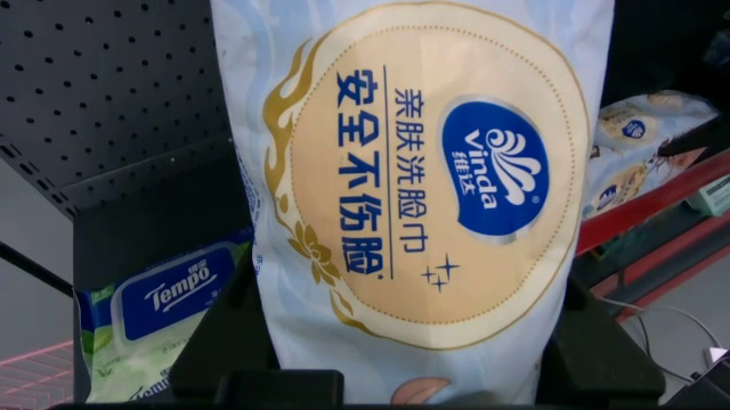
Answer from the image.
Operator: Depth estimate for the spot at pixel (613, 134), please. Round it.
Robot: 36 cm
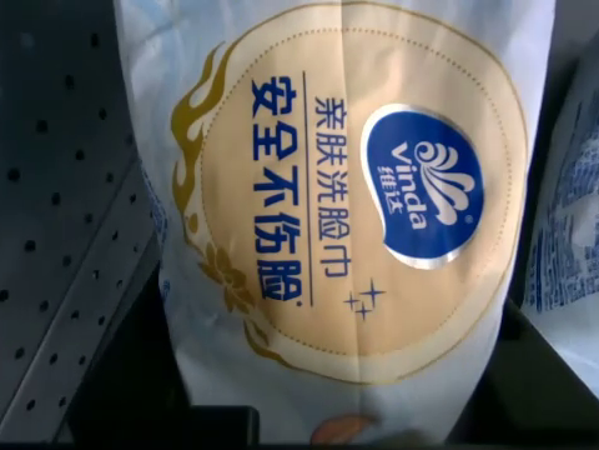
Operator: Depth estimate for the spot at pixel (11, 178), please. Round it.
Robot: 17 cm
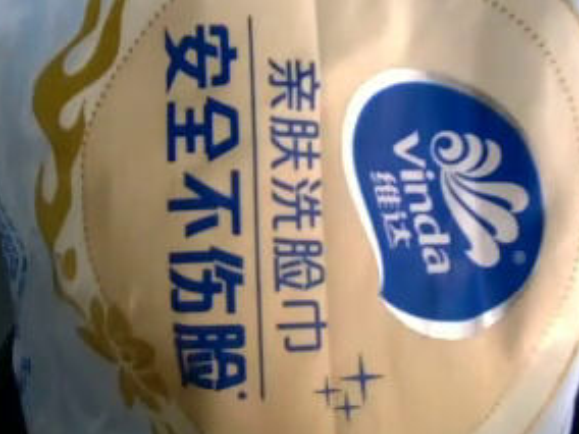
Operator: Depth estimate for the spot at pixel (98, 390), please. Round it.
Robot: 7 cm
